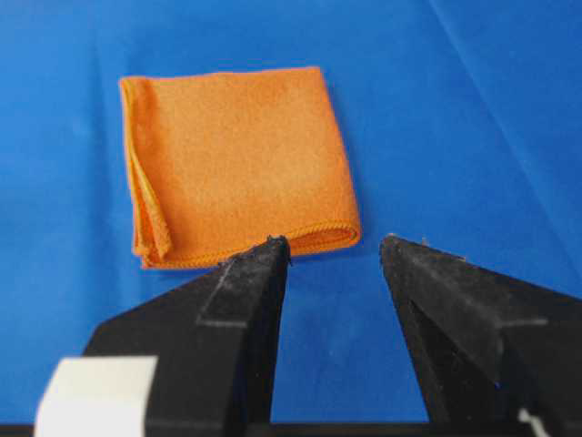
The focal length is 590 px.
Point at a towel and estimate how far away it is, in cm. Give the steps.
Position in the image: (235, 155)
Endpoints: (127, 175), (345, 157)
Size in the image = √((345 − 127)² + (175 − 157)²) = 219 px
Real size ≈ 14.1 cm
Distance = focal length × real size ÷ size in the image = 590 × 14.1 ÷ 219 = 38.0 cm
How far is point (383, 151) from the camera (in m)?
0.408
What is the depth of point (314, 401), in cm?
31.0
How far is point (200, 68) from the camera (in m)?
0.460
